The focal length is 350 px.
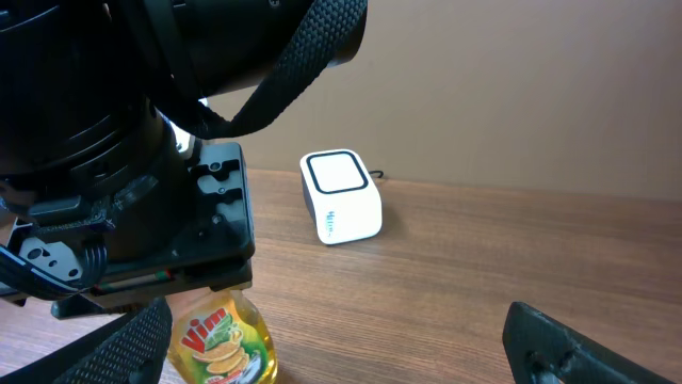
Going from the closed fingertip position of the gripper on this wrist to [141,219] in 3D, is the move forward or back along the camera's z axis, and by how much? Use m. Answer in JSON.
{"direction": "forward", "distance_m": 0.028}

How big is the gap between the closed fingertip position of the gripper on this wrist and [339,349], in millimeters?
237

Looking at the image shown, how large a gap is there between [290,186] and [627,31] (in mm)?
542

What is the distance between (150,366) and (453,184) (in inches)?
23.03

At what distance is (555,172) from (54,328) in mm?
694

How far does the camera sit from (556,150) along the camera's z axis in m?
0.548

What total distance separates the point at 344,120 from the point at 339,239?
0.252 m

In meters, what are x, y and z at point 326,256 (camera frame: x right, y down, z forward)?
(-0.014, 0.082, 0.433)

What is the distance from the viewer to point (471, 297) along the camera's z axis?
36.2 centimetres

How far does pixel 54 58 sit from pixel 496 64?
554mm

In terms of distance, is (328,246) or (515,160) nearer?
(328,246)

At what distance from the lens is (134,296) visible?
148 millimetres

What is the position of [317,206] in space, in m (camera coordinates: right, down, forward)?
(-0.026, 0.019, 0.437)

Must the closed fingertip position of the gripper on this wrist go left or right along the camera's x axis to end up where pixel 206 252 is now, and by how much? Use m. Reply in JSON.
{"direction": "left", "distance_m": 0.054}

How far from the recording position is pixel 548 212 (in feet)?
1.686

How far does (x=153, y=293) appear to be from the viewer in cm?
15.1

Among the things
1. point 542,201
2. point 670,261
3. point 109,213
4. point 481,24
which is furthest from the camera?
point 542,201

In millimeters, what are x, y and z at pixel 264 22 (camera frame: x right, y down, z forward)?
(-19, -43, 89)

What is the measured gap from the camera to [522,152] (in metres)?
0.562

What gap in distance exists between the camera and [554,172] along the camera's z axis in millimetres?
562

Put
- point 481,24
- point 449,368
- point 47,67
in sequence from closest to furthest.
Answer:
point 47,67 → point 449,368 → point 481,24

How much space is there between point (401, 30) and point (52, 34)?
524mm

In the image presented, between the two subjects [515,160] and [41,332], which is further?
[515,160]

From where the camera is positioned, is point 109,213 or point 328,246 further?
point 328,246

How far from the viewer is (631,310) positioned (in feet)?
1.110

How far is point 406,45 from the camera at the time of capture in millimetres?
537

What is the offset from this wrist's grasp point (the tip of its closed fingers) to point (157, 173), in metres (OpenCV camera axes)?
(-0.064, -0.041, 0.027)
